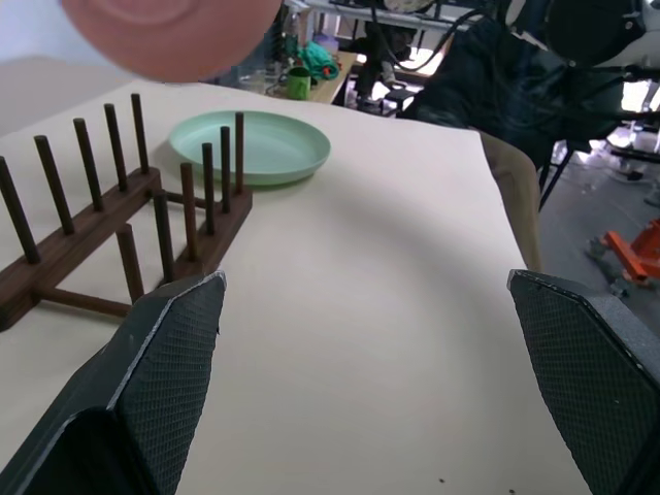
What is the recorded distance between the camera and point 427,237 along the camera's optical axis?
40.3cm

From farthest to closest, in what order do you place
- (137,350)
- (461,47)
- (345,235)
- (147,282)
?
(461,47)
(345,235)
(147,282)
(137,350)

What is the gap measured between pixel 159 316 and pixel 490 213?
45.5 cm

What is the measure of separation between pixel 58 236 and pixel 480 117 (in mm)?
870

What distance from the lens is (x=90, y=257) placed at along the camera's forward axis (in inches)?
12.15

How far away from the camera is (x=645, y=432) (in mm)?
60

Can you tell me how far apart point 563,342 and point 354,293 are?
0.241m

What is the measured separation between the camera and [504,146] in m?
0.883

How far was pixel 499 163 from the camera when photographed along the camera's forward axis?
2.892 feet

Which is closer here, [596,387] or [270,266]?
[596,387]

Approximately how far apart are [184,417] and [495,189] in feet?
1.733

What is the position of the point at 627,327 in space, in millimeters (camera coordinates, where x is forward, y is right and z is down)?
(68, 51, 13)

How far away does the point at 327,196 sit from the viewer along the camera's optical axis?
0.443 m

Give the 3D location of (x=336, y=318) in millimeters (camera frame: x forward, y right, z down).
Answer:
(294, 6, 47)

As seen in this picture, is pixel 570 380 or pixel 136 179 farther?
pixel 136 179

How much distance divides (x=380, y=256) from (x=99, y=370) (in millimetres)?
314

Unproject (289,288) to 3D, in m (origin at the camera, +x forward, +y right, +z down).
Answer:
(0.313, -0.029, 0.027)

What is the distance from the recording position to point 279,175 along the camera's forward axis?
17.09 inches

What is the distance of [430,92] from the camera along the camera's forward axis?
931mm

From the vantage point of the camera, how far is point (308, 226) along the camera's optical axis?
1.276 feet

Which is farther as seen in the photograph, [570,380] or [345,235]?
[345,235]

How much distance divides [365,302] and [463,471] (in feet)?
0.437

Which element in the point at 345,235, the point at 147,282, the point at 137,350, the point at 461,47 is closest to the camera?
the point at 137,350
